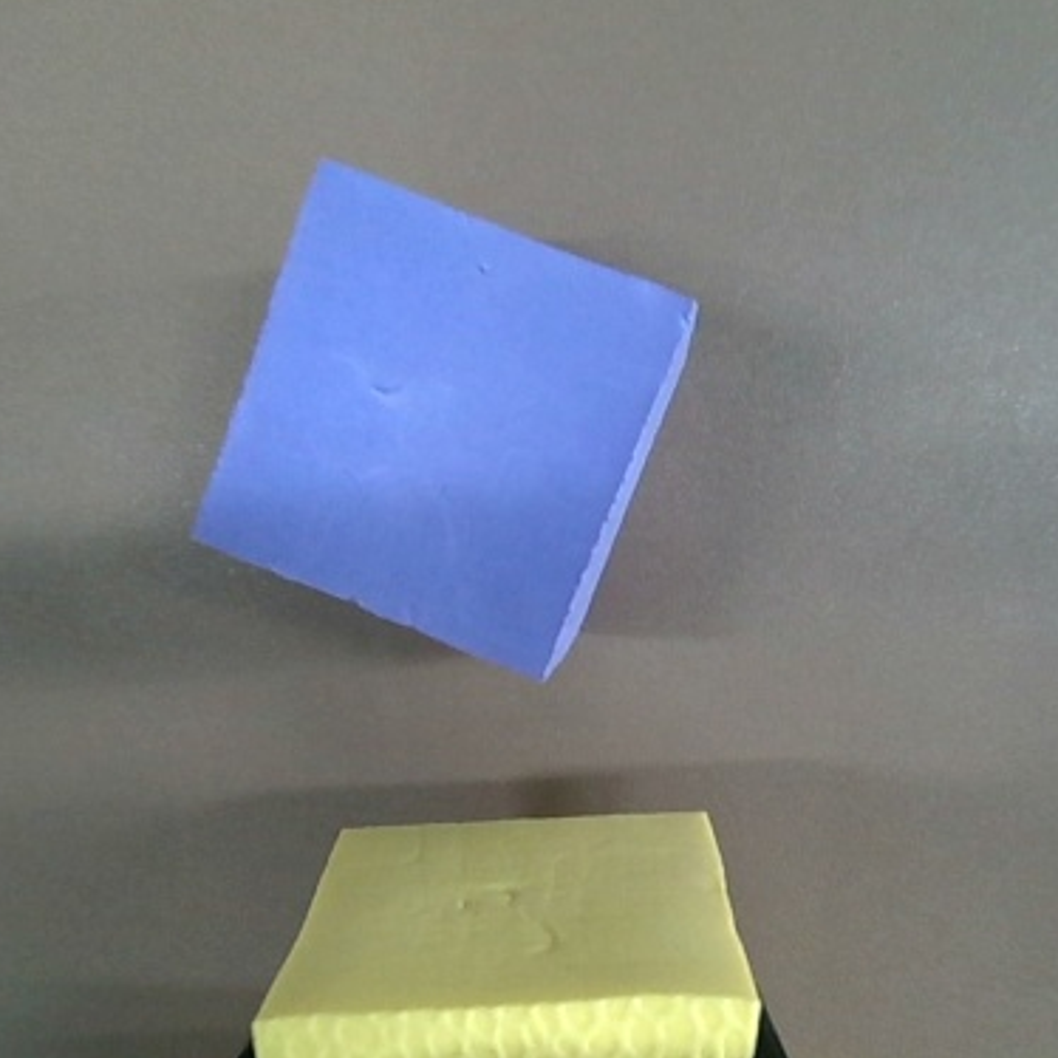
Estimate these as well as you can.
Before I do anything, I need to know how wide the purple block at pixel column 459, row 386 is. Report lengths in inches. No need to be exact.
2 in
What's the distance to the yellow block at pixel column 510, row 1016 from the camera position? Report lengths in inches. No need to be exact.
5 in
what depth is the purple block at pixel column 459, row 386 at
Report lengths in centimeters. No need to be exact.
16 cm
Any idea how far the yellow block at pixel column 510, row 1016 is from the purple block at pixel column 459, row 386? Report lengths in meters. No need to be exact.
0.09 m
